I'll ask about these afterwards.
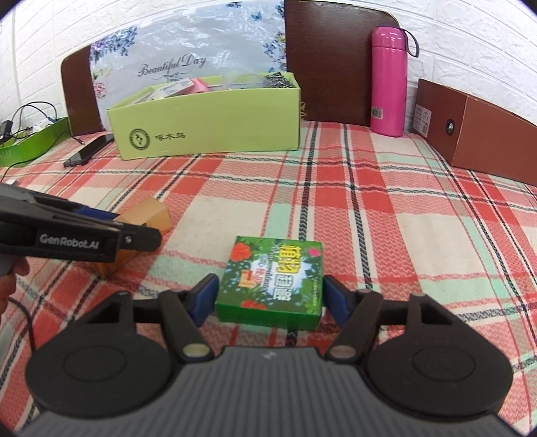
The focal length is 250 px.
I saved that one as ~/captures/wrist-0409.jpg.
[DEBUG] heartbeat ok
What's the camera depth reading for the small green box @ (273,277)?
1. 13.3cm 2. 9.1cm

1

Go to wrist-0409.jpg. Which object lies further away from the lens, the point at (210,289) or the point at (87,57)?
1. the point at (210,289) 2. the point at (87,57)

2

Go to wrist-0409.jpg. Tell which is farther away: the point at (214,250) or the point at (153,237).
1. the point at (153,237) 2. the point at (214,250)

2

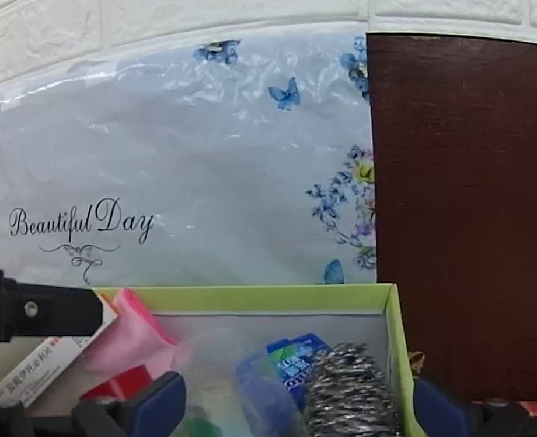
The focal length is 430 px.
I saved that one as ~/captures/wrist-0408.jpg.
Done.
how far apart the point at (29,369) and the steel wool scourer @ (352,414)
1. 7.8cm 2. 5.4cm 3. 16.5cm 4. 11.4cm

3

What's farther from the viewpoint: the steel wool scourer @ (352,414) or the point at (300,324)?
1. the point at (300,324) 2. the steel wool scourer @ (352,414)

1

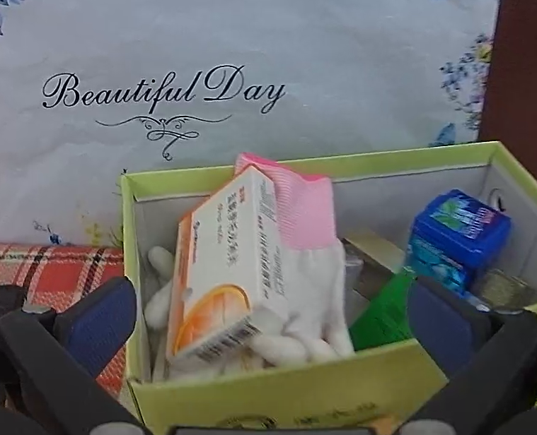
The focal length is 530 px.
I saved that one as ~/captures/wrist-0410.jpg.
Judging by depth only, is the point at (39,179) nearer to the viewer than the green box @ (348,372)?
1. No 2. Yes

1

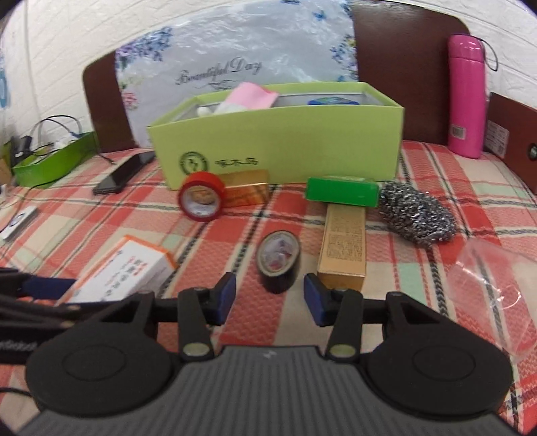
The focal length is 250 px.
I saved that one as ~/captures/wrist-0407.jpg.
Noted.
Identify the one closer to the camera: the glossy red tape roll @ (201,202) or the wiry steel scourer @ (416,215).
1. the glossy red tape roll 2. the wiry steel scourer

2

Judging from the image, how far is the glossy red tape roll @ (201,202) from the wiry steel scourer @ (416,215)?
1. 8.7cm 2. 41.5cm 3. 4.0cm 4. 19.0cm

4

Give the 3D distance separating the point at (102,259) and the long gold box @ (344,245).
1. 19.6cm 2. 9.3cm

1

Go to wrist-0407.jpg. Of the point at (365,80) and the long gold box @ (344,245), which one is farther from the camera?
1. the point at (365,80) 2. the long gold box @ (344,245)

1

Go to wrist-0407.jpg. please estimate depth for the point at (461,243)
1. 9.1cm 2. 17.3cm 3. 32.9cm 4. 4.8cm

2

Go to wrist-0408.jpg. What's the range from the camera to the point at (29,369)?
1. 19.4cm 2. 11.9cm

1

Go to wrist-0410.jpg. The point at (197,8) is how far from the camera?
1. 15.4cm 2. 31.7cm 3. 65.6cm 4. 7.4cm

2

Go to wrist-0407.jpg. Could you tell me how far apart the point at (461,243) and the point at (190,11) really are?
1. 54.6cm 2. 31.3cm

1

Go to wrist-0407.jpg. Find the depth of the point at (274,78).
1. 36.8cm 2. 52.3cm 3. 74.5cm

1

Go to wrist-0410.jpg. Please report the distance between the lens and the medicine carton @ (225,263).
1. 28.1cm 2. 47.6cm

1

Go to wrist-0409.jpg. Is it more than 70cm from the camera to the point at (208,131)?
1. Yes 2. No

2

